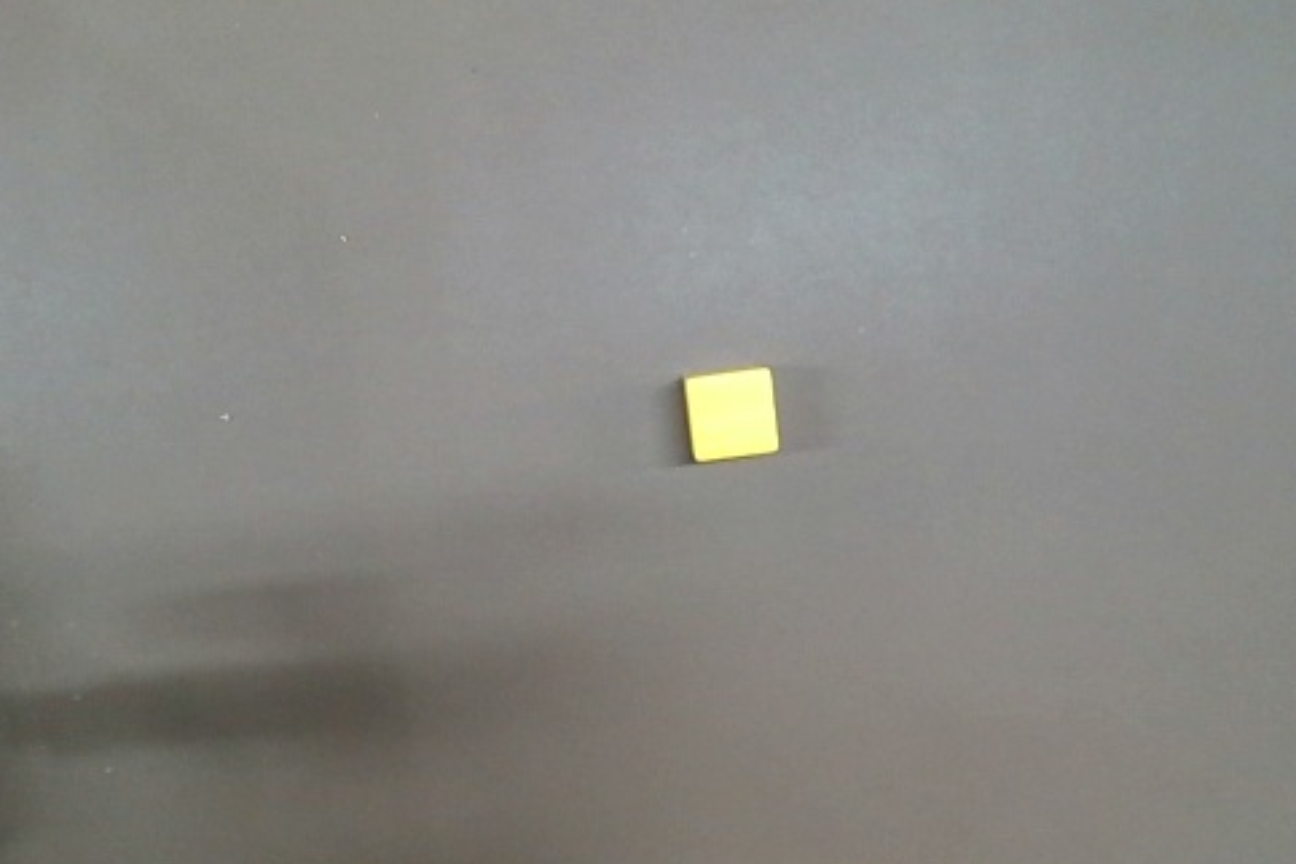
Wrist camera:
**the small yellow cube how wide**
Around 2.0 inches, I'd say.

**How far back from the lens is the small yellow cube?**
Close to 24.8 inches.

